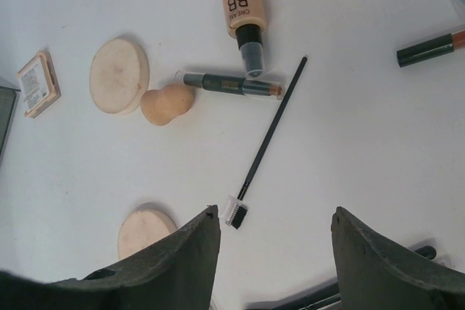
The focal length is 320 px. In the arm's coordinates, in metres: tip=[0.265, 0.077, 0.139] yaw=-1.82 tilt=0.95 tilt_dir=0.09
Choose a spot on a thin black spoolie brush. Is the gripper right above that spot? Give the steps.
Thin black spoolie brush: at (234, 212)
Going straight down, the gripper lands at: (342, 192)
Error right in the picture ≈ -0.108 m
Error up in the picture ≈ -0.023 m
Picture right, in the arm's axes = (cos(yaw), sin(yaw)) = (cos(-1.82), sin(-1.82)) = (-0.247, -0.969)
Picture up, in the arm's axes = (-sin(yaw), cos(yaw)) = (0.969, -0.247)
Move = error right × picture right + error up × picture up = -0.108 × (-0.247, -0.969) + (-0.023) × (0.969, -0.247) = (0.004, 0.110) m
Goal = tip + move = (0.265, 0.077) + (0.004, 0.110) = (0.269, 0.187) m
Length of the move = √(0.004² + 0.110²) = 0.110 m
Lined up (within 0.02 m)? 0.110 ≥ 0.02, so no
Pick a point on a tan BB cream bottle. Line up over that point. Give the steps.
Tan BB cream bottle: at (245, 25)
Going straight down, the gripper lands at: (342, 192)
Error right in the picture ≈ -0.082 m
Error up in the picture ≈ 0.148 m
Picture right, in the arm's axes = (cos(yaw), sin(yaw)) = (cos(-1.82), sin(-1.82)) = (-0.247, -0.969)
Picture up, in the arm's axes = (-sin(yaw), cos(yaw)) = (0.969, -0.247)
Move = error right × picture right + error up × picture up = -0.082 × (-0.247, -0.969) + 0.148 × (0.969, -0.247) = (0.164, 0.043) m
Goal = tip + move = (0.265, 0.077) + (0.164, 0.043) = (0.429, 0.120) m
Length of the move = √(0.164² + 0.043²) = 0.170 m
Already lined up (within 0.02 m)? 0.170 ≥ 0.02, so no
